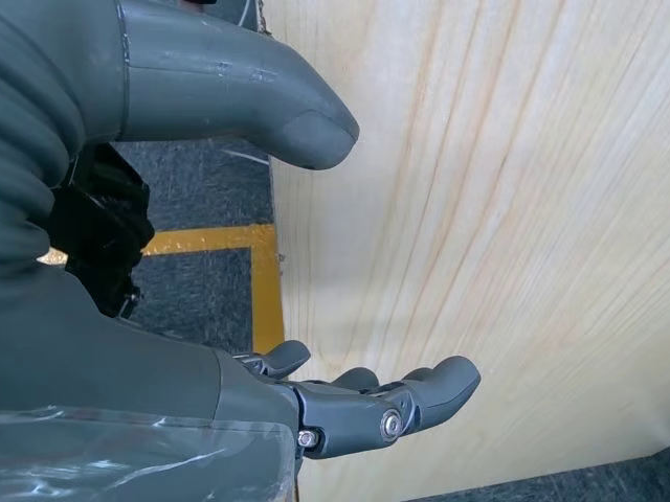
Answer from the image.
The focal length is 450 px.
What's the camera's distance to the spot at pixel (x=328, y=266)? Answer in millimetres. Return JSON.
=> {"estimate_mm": 193}
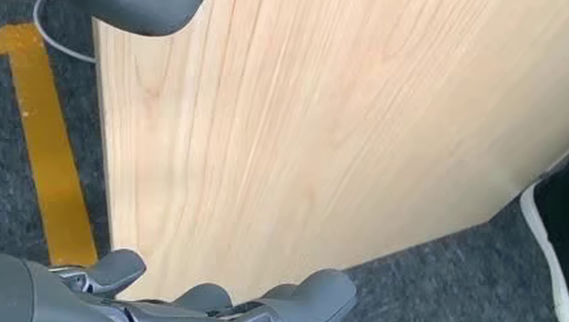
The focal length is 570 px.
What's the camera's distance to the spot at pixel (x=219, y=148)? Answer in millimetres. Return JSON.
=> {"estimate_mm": 373}
